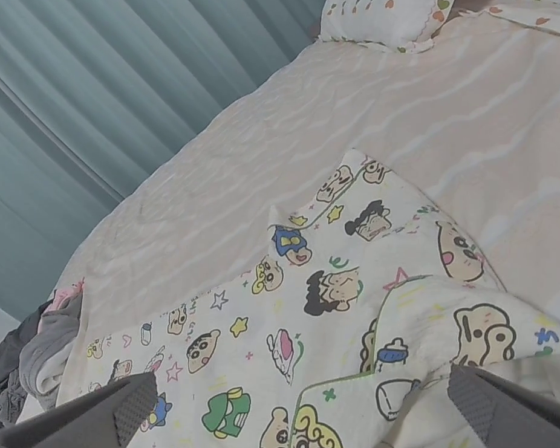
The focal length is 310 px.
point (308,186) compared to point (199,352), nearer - point (199,352)
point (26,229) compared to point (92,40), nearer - point (92,40)
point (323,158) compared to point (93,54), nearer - point (323,158)
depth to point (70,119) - 1.40 metres
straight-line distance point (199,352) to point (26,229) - 2.01 metres
